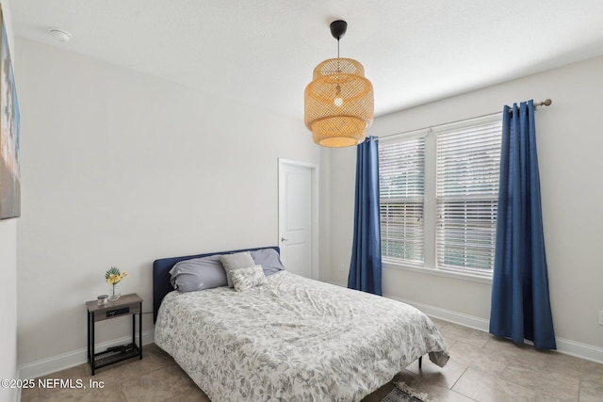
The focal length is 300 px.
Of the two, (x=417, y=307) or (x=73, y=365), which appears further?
(x=417, y=307)

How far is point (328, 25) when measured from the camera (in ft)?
6.99

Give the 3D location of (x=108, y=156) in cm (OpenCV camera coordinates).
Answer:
(-173, -40, 267)

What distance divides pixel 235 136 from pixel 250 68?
97 centimetres

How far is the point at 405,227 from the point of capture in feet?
12.6

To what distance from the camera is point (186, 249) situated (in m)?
3.12

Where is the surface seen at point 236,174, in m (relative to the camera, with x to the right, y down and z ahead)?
(-0.78, -0.32, 3.59)

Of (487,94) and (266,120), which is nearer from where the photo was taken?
(487,94)

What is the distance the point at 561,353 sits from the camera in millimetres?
2664

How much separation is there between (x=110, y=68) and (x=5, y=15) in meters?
1.04

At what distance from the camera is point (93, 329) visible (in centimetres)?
233

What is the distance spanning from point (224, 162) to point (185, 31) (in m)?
1.49

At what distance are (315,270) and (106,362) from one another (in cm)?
284

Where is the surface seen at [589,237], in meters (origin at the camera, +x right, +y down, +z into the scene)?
(2.52, 0.32, 2.60)

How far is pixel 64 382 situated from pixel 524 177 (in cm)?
425

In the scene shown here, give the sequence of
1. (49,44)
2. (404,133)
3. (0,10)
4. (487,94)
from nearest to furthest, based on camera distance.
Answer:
(0,10) < (49,44) < (487,94) < (404,133)

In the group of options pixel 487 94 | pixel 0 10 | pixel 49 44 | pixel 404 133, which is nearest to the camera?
pixel 0 10

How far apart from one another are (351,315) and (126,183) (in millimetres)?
2303

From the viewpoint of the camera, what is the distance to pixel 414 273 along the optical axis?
3.75 m

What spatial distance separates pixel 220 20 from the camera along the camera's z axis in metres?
2.09

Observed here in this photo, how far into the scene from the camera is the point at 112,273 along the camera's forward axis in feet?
8.33

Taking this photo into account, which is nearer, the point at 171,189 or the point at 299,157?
the point at 171,189

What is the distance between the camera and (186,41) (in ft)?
7.73
